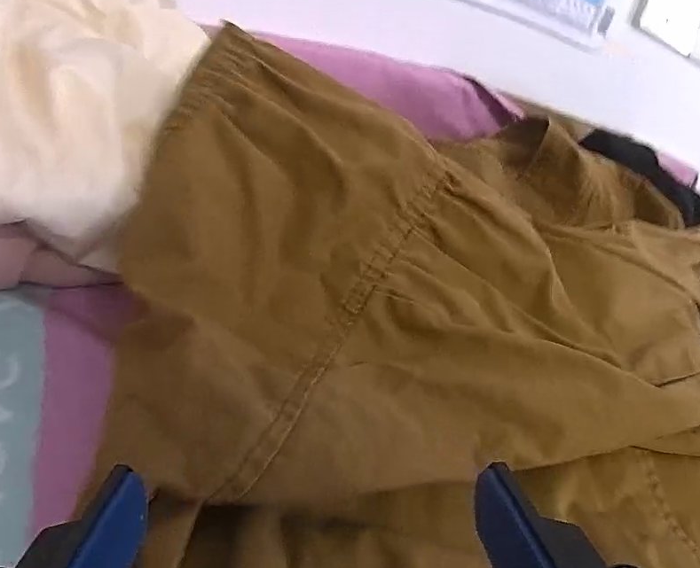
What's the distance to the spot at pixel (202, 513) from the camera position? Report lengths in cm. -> 15.5 centimeters.
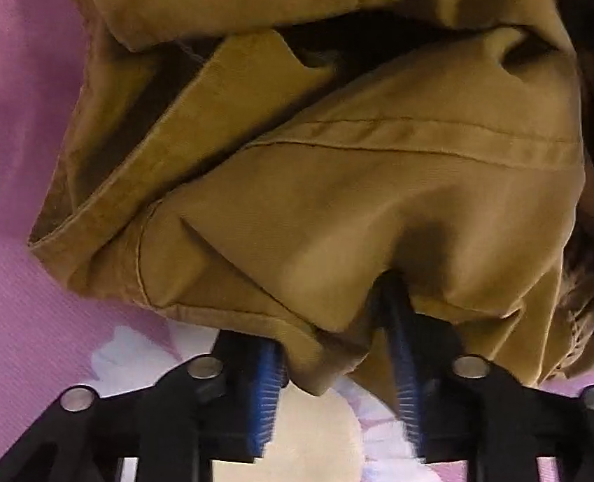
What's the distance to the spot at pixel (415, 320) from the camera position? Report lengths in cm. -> 9.2 centimeters.
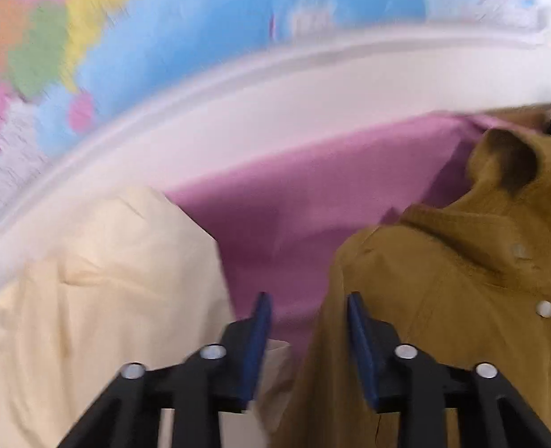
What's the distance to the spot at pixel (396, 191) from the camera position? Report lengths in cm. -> 23.6 centimeters.
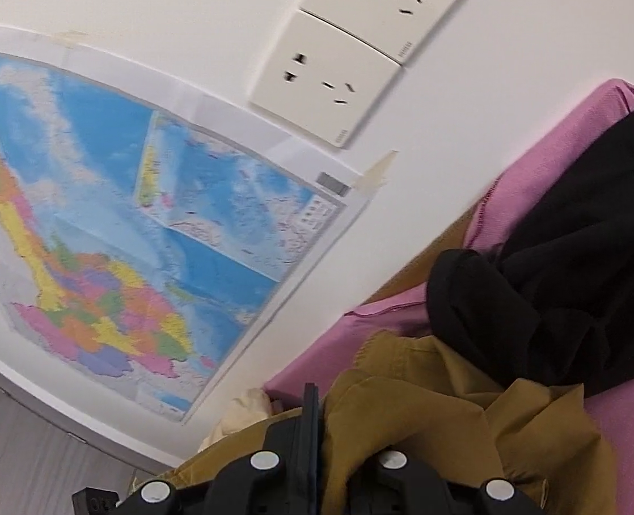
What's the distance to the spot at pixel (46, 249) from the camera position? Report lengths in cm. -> 44.7 centimeters.
